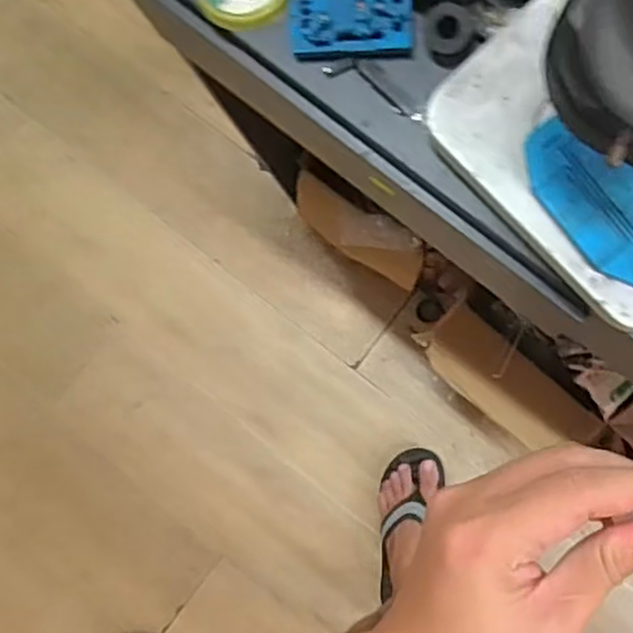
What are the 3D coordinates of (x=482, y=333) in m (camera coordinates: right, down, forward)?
(0.234, 0.023, 0.996)

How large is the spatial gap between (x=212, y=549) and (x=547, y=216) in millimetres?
1006

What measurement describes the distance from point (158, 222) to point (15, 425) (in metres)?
0.433

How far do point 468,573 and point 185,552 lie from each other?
3.523 feet

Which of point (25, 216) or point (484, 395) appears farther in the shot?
point (25, 216)

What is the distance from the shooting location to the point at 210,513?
4.185ft

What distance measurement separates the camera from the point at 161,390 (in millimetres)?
1324

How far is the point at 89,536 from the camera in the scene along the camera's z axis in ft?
4.257

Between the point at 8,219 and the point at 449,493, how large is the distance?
4.160 ft

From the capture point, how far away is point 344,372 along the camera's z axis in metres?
1.247

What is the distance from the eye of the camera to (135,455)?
1.315 meters

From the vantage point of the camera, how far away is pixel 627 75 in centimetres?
12.0

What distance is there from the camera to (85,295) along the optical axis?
136.4 centimetres

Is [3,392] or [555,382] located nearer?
[555,382]

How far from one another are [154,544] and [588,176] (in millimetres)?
1078

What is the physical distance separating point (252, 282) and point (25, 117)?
547 millimetres

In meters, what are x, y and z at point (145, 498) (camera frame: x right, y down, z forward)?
(-0.290, 0.312, 1.300)

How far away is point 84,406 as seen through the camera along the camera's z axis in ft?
4.385

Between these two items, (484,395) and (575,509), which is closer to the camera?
(575,509)

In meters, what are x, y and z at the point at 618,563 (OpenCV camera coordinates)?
(0.124, 0.101, 0.288)

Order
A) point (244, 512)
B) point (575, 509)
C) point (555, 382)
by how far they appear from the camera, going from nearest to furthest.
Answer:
point (575, 509) < point (555, 382) < point (244, 512)

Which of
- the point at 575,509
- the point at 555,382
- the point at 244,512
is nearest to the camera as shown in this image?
the point at 575,509

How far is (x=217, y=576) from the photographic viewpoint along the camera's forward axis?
4.114 feet
